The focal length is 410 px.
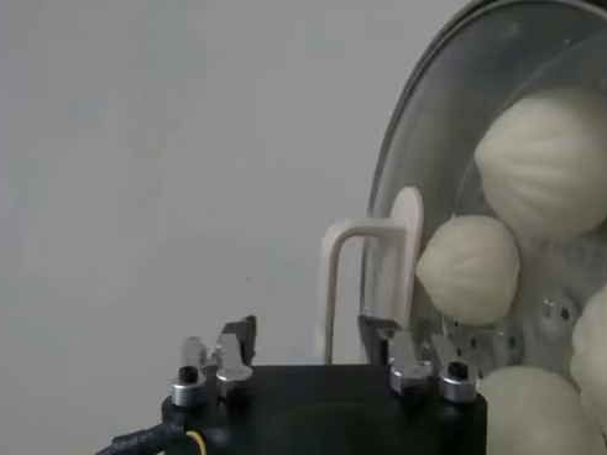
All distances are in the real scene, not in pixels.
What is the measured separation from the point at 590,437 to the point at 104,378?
0.54 metres

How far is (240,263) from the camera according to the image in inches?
20.83

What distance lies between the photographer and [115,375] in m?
0.54

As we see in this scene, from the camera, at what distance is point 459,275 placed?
264 millimetres

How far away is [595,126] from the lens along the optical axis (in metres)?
0.19

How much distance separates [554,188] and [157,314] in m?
0.48

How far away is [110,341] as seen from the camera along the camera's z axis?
53.1 centimetres

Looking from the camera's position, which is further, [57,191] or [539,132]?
[57,191]

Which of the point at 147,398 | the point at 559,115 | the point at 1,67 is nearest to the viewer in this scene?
the point at 559,115

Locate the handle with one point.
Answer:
[328,284]

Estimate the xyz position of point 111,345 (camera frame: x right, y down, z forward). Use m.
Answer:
(-0.257, 0.158, 0.531)

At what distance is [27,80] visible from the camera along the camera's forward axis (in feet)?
1.57

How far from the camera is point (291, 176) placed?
1.703 feet

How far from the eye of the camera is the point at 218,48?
1.593 ft

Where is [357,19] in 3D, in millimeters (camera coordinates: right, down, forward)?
(66, -255, 500)

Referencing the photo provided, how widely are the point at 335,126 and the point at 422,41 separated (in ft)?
0.50

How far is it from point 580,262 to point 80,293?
1.766 ft
